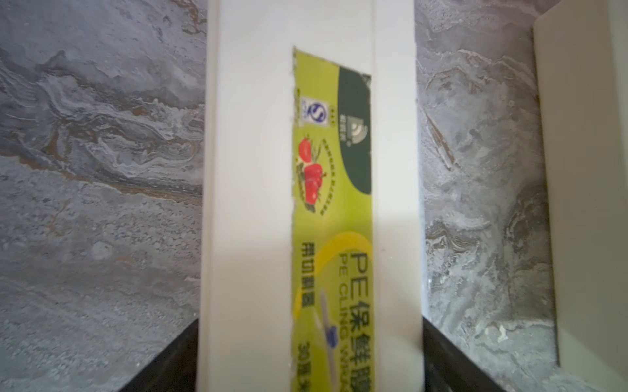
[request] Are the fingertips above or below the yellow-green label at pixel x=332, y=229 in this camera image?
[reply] Below.
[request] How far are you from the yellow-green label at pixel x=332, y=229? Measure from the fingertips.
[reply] ~0.050 meters.
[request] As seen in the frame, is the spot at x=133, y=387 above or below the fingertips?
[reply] Below.
